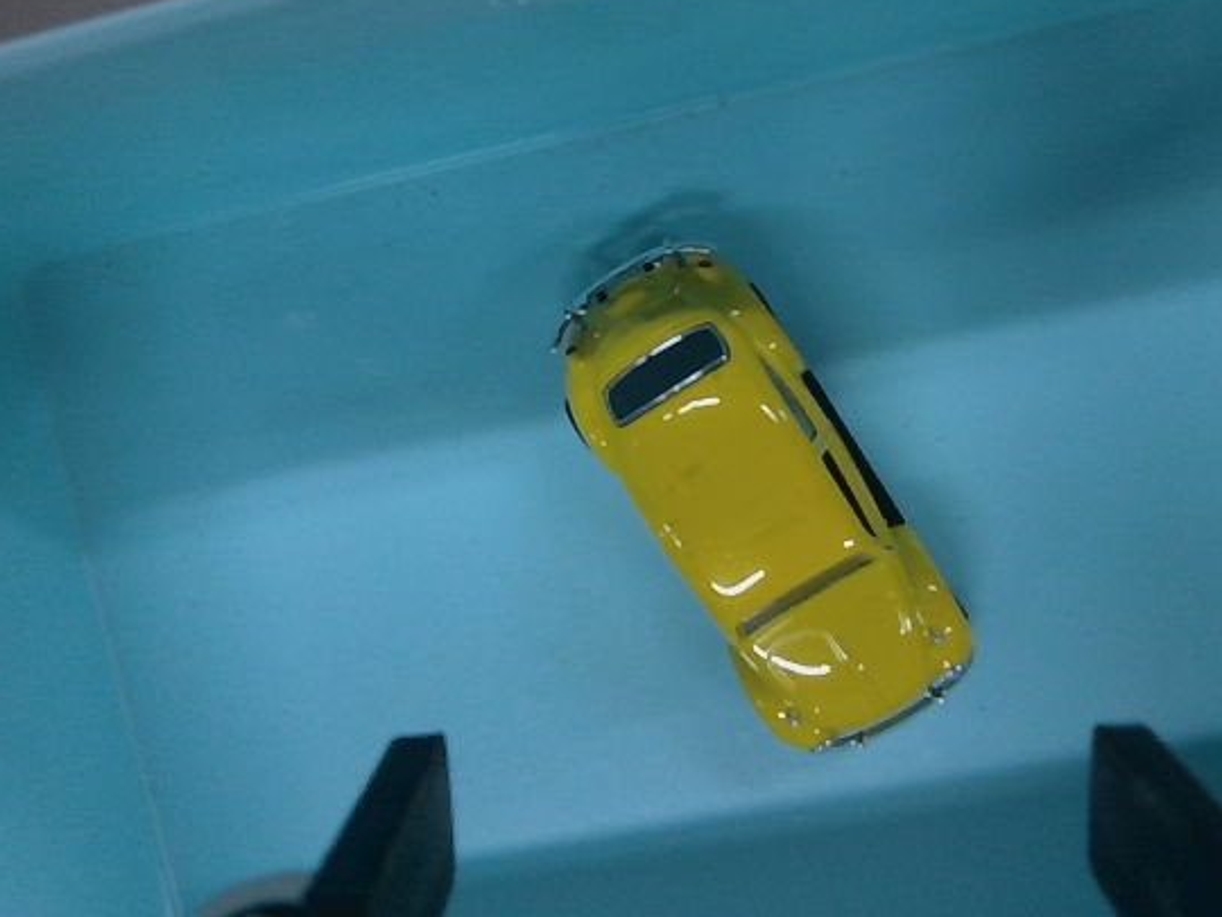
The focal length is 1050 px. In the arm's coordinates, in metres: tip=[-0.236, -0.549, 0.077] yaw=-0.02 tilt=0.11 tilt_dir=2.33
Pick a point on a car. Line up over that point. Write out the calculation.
Car: at (693, 397)
Where the gripper would land: (765, 658)
Offset right in the picture ≈ -0.012 m
Offset up in the picture ≈ 0.052 m
Picture right, in the arm's axes = (cos(yaw), sin(yaw)) = (cos(-0.02), sin(-0.02)) = (1.000, -0.020)
Picture up, in the arm's axes = (-sin(yaw), cos(yaw)) = (0.020, 1.000)
Move = offset right × picture right + offset up × picture up = -0.012 × (1.000, -0.020) + 0.052 × (0.020, 1.000) = (-0.011, 0.052) m
New position = tip + move = (-0.236, -0.549) + (-0.011, 0.052) = (-0.247, -0.497) m
Distance to move = √((-0.011)² + 0.052²) = 0.053 m
Lined up already (within 0.02 m)? 0.053 ≥ 0.02, so no
